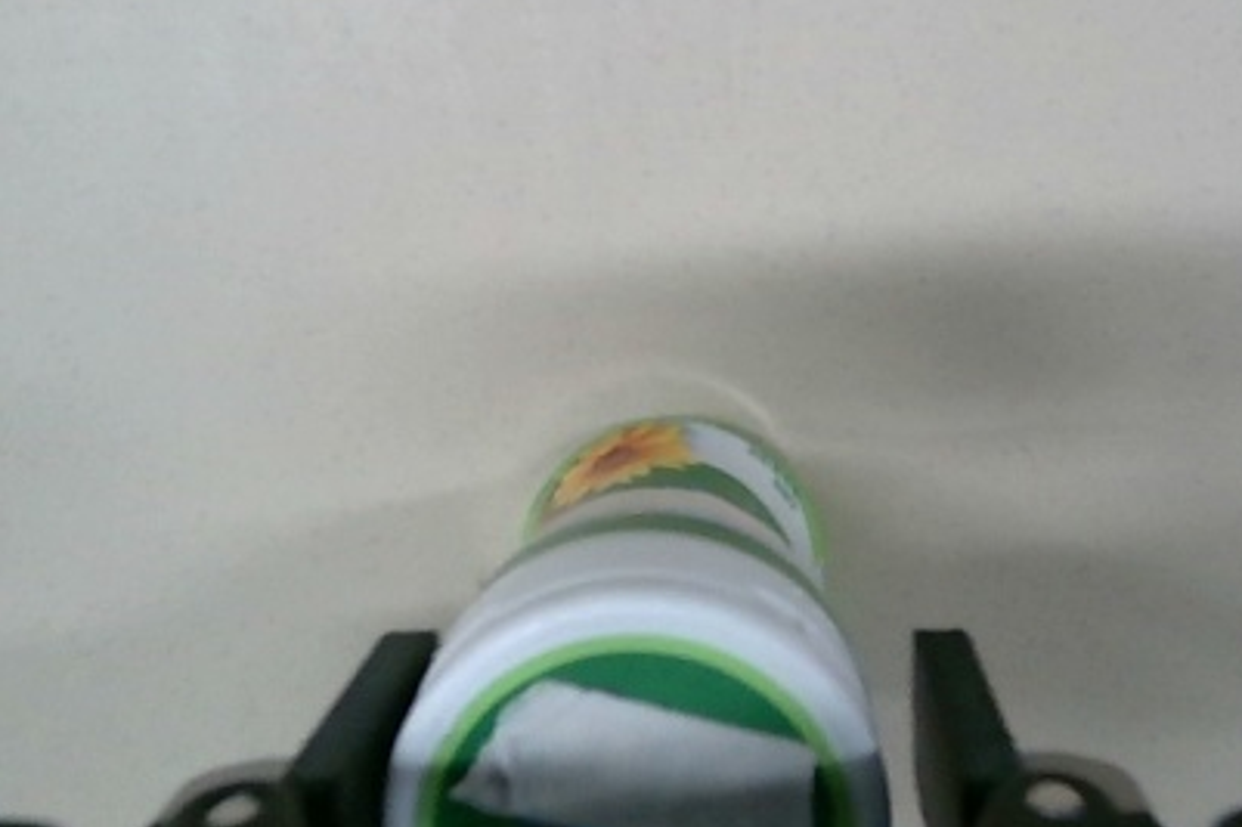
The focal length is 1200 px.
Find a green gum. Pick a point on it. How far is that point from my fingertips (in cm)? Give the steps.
Where the fingertips would meet: at (679, 669), depth ≈ 15.5 cm
Green gum: at (639, 785), depth ≈ 12.4 cm
Ahead = object depth - fingertip depth = 12.4 - 15.5 = -3.1 cm
Right of the fingertips ≈ -0.2 cm
Down from the fingertips ≈ 0.2 cm
Distance = √(ahead² + right² + down²) = √((-3.1)² + (-0.2)² + 0.2²) = 3.1 cm
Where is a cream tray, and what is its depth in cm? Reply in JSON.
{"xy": [1141, 134], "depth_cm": 20.2}
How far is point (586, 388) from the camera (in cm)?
20.5
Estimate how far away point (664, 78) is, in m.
0.199
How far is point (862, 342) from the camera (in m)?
0.205
